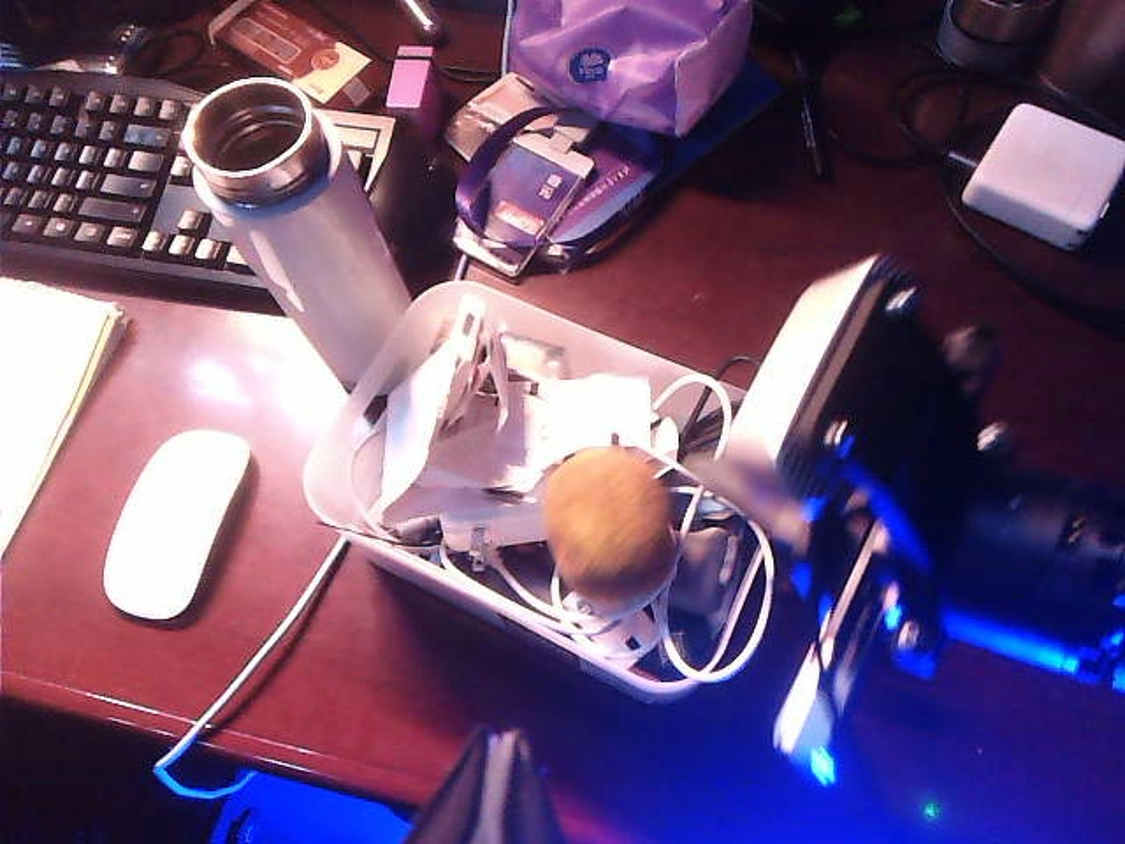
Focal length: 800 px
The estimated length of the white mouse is 4.6 inches.
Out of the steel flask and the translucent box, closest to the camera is the steel flask.
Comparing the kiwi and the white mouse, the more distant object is the white mouse.
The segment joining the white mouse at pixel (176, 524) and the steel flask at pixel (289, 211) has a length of 8.8 inches.
